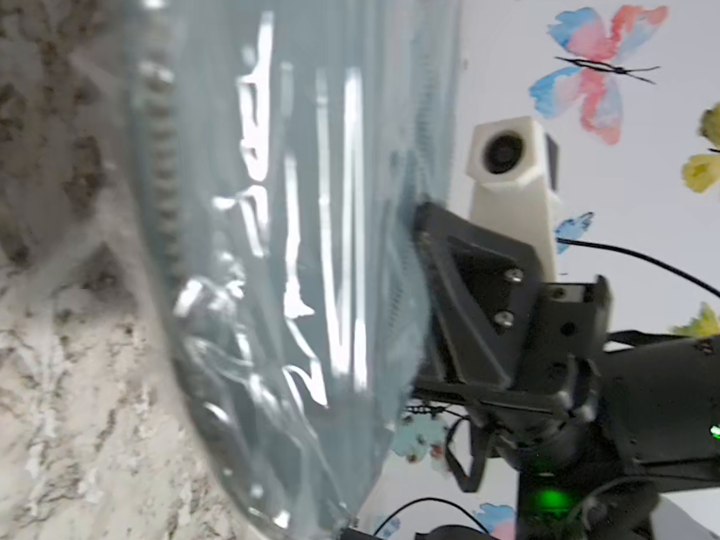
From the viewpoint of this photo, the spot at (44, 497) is 6.0 in away.
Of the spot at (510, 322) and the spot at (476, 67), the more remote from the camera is the spot at (476, 67).
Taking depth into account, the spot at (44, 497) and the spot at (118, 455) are 1.4 in apart.
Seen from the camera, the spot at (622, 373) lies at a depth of 12.3 in.
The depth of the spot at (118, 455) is 7.4 in.
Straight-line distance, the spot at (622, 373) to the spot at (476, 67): 22.0 in.
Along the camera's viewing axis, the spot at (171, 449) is 8.9 in out.
